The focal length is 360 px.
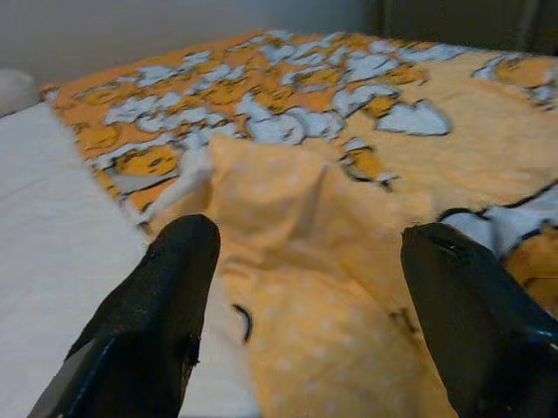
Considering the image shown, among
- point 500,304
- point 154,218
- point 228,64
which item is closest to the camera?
point 500,304

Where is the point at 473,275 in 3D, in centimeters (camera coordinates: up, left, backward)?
(-1.3, -3.8, -7.0)

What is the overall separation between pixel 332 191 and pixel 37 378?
314 millimetres

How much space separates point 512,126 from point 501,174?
5.71 inches

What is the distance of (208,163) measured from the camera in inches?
13.61

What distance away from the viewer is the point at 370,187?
31.4cm

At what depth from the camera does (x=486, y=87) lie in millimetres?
649

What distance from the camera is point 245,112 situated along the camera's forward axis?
69.7 cm

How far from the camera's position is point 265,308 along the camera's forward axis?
31.2 cm

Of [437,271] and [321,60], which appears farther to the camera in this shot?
[321,60]

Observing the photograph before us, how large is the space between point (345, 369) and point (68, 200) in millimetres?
490

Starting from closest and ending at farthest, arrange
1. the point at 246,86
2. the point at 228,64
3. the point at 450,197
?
the point at 450,197 → the point at 246,86 → the point at 228,64

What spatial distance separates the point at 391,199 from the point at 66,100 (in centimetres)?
96.5

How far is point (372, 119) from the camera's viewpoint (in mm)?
605

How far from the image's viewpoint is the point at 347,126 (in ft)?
1.970

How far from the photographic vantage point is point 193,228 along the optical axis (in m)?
0.092

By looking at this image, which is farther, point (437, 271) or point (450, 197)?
point (450, 197)

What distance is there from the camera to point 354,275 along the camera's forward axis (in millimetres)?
334

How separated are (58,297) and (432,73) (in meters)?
0.765

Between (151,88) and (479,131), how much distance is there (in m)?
0.795

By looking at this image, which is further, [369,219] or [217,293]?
[217,293]

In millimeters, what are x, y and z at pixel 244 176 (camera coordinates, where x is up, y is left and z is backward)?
(30, 34, -325)

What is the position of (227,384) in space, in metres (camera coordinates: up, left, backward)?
(-0.140, 0.044, -0.285)
